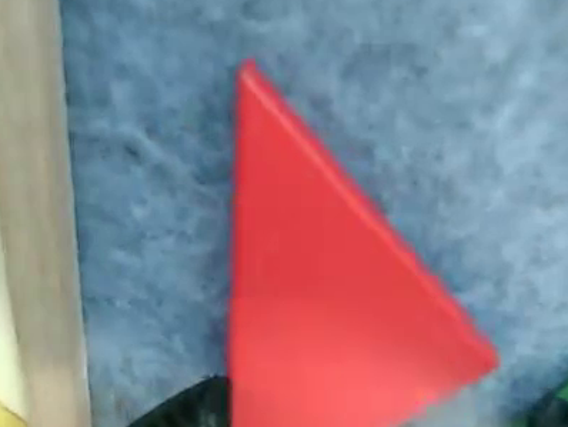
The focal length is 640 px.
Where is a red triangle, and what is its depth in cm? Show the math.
Position in the image: (348, 336)
Endpoints: (233, 289), (450, 297)
Span in the image = sqrt((450 - 233)^2 + (297 - 289)^2) = 217 px
Physical span: about 3.5 cm
Distance from the camera = focal length * physical span / span in the image = 640 * 3.5 / 217 = 10.3 cm
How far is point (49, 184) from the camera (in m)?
0.098
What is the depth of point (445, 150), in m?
0.103
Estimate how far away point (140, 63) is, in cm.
9.7
